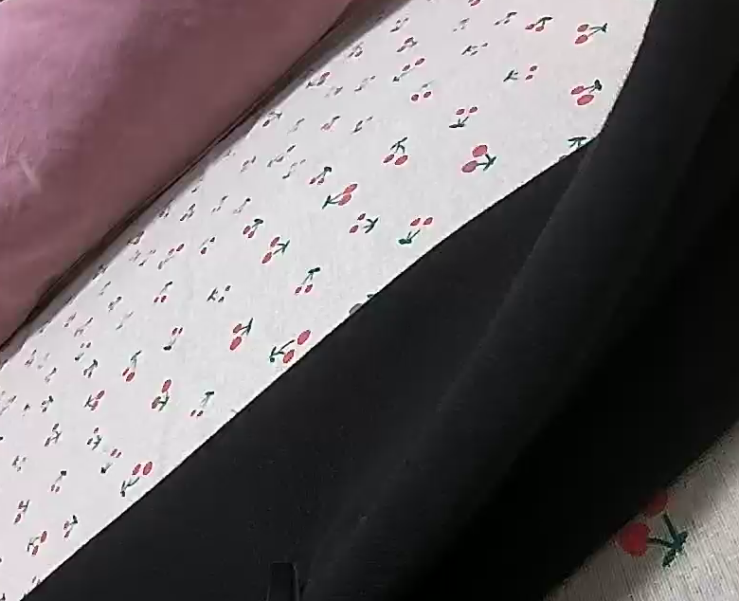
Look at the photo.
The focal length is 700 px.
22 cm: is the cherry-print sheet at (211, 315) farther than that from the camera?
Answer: Yes.
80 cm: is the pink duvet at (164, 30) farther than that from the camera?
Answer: No.
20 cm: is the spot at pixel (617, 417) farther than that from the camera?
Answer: No.
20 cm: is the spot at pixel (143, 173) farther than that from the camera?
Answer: Yes.
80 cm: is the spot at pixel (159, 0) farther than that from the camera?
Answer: No.
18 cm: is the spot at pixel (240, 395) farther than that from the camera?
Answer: Yes.
